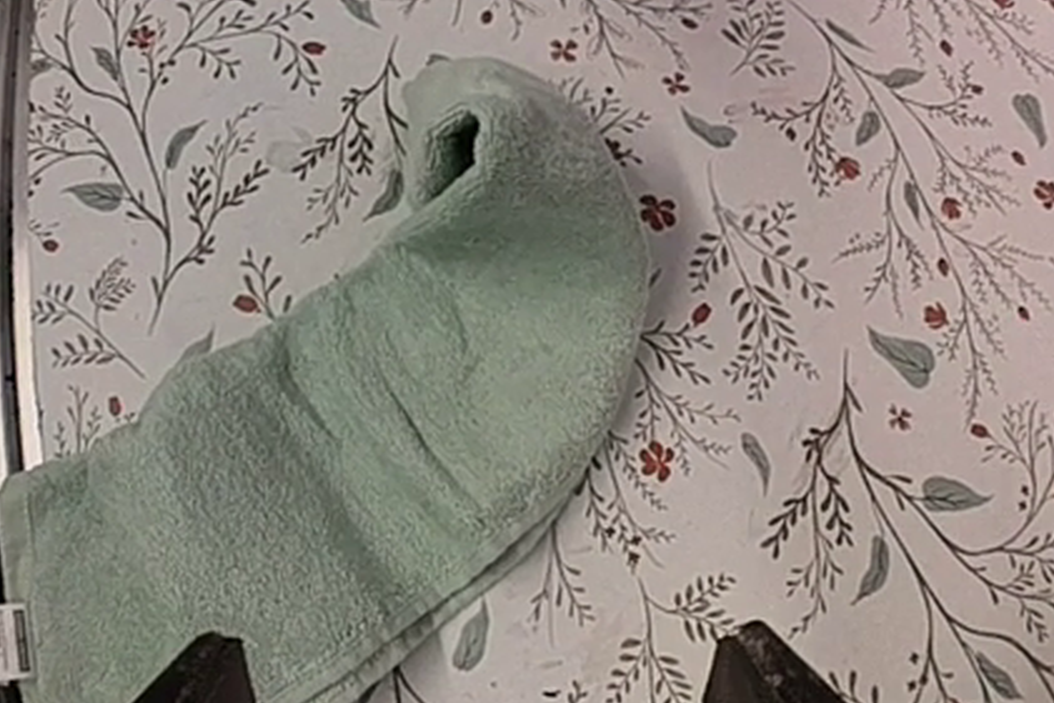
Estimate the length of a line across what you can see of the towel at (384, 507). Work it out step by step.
Actual span ≈ 13.1 cm
Edges: (227, 349), (474, 597)
Span in pixels = √((474 - 227)² + (597 - 349)²) = 350 px
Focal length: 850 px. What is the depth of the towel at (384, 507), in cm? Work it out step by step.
Depth = focal length × actual span / span in pixels = 850 × 13.1 / 350 = 31.8 cm
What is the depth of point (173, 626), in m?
0.280
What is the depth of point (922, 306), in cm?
32.5
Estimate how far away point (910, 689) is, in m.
0.258
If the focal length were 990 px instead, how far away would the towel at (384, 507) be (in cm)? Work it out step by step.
Depth = focal length × actual span / span in pixels = 990 × 13.1 / 350 = 37.1 cm
